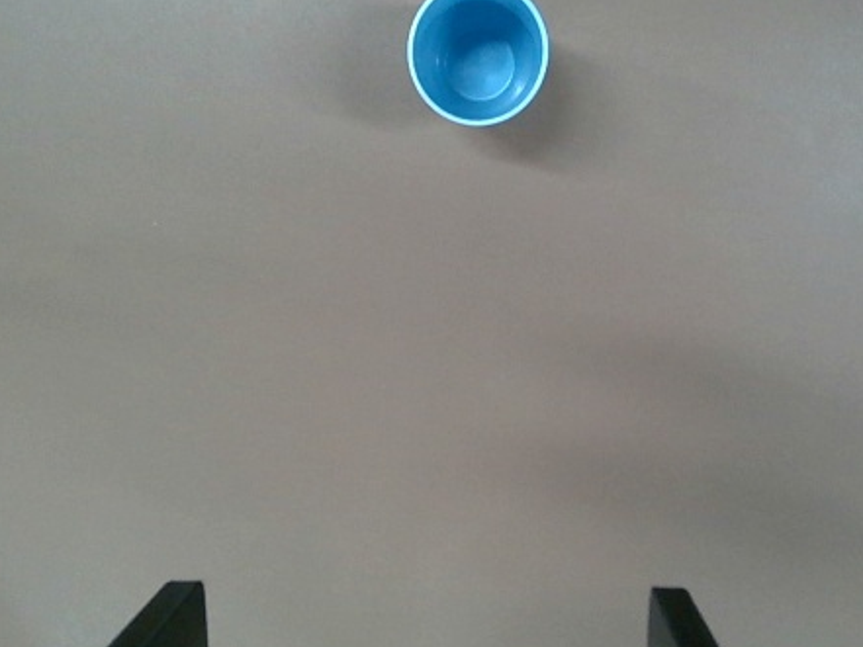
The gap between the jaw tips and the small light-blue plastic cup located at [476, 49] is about 16.8 in.
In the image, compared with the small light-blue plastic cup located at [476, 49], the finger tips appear lower.
